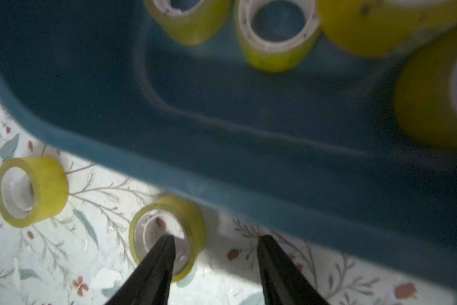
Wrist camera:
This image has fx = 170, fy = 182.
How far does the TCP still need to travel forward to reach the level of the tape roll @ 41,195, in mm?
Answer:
31 mm.
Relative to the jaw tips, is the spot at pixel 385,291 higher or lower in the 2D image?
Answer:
Lower.
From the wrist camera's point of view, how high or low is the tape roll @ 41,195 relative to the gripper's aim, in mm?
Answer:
Up by 6 mm.
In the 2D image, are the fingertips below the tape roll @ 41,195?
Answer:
Yes.
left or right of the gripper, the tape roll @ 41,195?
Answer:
Left.
